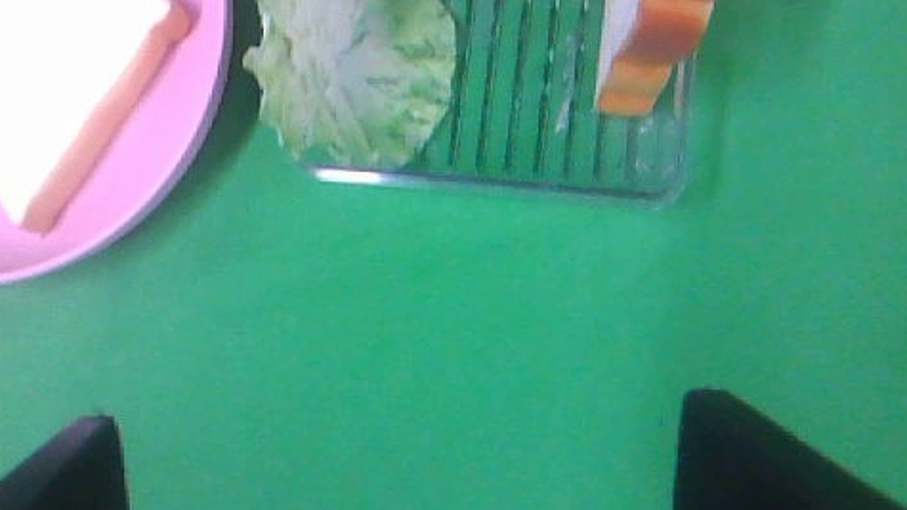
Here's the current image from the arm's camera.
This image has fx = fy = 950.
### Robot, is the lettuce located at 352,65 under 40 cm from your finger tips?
Yes.

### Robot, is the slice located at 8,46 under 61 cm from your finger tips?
Yes.

